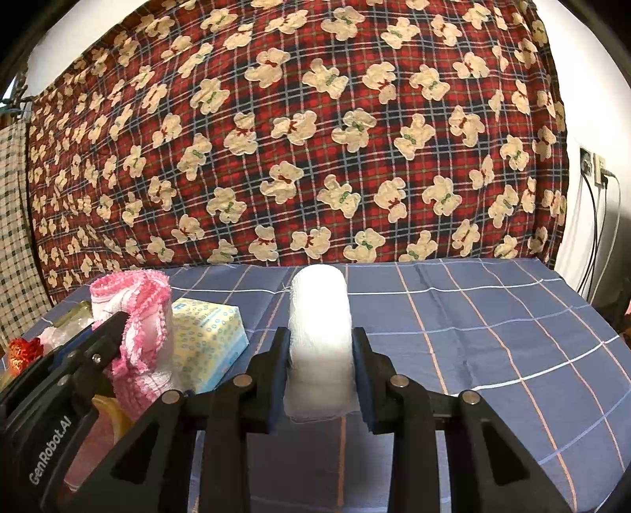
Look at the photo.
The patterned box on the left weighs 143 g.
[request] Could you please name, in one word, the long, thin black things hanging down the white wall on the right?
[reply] Cables
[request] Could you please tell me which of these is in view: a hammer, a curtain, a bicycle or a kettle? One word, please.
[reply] Curtain
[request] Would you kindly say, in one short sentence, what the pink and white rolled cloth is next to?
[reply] It is next to the pale blue and yellow patterned box.
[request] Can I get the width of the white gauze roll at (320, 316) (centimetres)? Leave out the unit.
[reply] 2.9
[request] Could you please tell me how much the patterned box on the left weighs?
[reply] 143 g
